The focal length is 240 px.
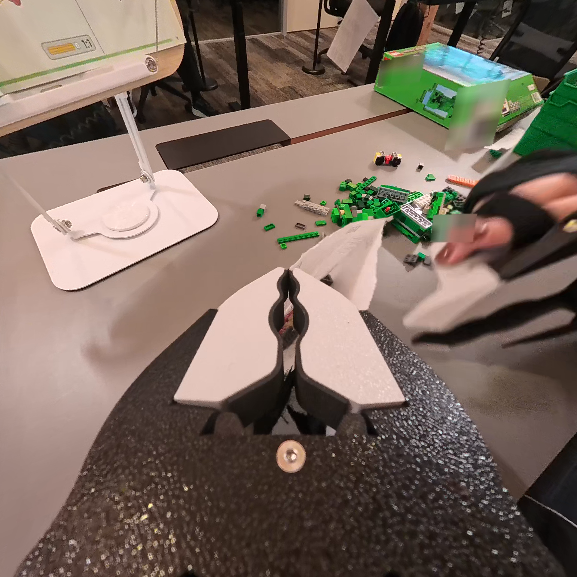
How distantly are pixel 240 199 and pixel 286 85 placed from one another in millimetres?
2703

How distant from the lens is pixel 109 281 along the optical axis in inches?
12.07

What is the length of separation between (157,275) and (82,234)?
0.128 metres

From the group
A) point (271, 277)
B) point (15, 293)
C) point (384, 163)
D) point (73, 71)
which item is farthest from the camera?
point (384, 163)

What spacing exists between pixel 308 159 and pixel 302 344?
0.475 meters

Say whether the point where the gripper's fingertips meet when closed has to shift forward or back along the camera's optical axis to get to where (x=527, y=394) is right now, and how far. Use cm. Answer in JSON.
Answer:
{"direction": "forward", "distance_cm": 11.4}

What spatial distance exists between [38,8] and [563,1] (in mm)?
2487

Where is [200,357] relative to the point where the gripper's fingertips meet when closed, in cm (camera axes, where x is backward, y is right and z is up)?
(6.8, -2.8, -3.0)

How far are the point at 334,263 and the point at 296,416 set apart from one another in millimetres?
162

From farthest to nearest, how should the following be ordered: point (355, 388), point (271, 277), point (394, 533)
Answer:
point (271, 277) > point (355, 388) > point (394, 533)

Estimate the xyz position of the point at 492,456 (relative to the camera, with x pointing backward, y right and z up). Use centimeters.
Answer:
(-22.7, 19.2, -15.7)

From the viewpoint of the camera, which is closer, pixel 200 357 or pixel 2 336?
pixel 200 357

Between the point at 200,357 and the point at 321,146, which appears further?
the point at 321,146

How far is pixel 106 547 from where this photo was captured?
0.127ft

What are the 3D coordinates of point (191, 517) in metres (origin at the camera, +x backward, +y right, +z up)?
(-0.042, -0.017, -0.039)

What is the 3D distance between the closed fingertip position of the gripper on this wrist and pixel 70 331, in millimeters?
279

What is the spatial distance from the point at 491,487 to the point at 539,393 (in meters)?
0.318

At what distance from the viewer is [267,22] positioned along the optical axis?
3176 mm

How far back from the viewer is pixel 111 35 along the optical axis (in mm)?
235

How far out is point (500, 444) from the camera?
23.2cm

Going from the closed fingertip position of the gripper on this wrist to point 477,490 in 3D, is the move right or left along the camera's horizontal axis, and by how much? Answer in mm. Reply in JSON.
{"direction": "right", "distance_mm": 38}

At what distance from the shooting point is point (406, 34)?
2.644 m

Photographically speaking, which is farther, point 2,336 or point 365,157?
point 365,157

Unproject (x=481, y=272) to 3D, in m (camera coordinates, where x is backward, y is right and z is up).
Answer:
(-0.134, 0.107, 0.009)

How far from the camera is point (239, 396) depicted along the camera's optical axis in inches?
2.56

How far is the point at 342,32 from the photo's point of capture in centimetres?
213.2

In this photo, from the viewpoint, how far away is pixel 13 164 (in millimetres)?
417
